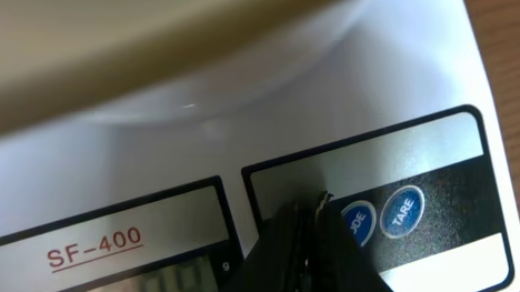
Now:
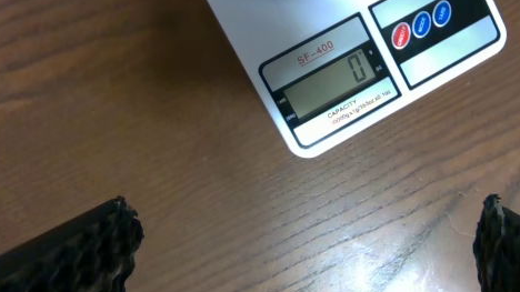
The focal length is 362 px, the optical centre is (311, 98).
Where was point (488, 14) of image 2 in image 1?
[498, 232]
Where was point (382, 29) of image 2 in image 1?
[264, 222]
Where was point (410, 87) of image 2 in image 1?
out of view
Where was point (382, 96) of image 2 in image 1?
out of view
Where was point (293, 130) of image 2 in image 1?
out of view
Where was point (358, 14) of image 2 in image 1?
[215, 182]
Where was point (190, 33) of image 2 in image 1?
out of view
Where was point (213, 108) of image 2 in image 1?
out of view
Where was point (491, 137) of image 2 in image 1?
out of view
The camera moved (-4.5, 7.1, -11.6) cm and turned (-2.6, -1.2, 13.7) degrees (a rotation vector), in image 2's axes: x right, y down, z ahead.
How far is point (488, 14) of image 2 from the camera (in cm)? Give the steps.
In image 1: (498, 232)
Lens distortion: small
With the camera's turn undone = (498, 232) rotated by (2.6, 1.2, -13.7) degrees = (530, 167)
Disparity in y = 167 − 14 = 153 px
Pixels from centre = 167 − 98 = 69 px
Depth = (focal length × move down − pixels from centre × move ahead) ÷ disparity = (362 × 7.1 − 69 × (-11.6)) ÷ 153 = (2570.2 − (-800.4)) ÷ 153 = 3370.6 ÷ 153 = 22.0 cm
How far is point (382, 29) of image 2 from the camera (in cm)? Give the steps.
In image 1: (264, 222)
Lens distortion: small
With the camera's turn undone = (264, 222) rotated by (2.6, 1.2, -13.7) degrees = (300, 210)
Disparity in y = 210 − 29 = 181 px
Pixels from centre = 210 − 98 = 112 px
Depth = (focal length × move down − pixels from centre × move ahead) ÷ disparity = (362 × 7.1 − 112 × (-11.6)) ÷ 181 = (2570.2 − (-1299.2)) ÷ 181 = 3869.4 ÷ 181 = 21.4 cm
